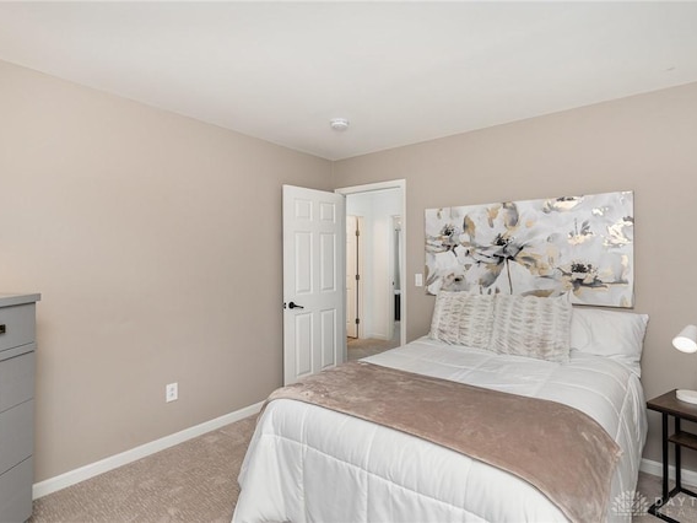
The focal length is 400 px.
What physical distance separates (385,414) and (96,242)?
82.7 inches

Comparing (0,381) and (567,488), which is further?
(0,381)

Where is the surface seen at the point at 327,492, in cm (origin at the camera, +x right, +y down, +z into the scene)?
(-9, 96, 165)

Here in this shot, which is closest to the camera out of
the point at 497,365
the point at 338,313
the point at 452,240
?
the point at 497,365

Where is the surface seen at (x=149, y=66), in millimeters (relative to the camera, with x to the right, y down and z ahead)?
(-1108, -1083, 2229)

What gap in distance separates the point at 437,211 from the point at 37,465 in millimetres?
3228

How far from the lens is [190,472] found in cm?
253

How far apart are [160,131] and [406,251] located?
223cm

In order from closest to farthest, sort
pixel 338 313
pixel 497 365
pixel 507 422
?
pixel 507 422 < pixel 497 365 < pixel 338 313

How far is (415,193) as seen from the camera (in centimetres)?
364

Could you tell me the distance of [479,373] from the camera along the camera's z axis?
7.16 feet

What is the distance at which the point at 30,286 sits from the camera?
2.26 m

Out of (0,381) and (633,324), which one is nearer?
(0,381)

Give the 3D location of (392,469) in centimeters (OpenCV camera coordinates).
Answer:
(16, 76, 145)

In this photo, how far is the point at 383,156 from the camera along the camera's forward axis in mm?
3871

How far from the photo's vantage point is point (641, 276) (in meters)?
2.52

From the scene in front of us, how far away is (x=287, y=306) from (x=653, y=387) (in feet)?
9.04

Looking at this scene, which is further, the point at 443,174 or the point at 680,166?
the point at 443,174

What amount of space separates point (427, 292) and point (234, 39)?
2456 millimetres

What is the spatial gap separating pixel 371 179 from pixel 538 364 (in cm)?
235

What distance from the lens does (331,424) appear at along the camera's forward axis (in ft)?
5.51

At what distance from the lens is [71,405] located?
95.7 inches

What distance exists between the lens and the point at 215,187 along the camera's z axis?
319 centimetres
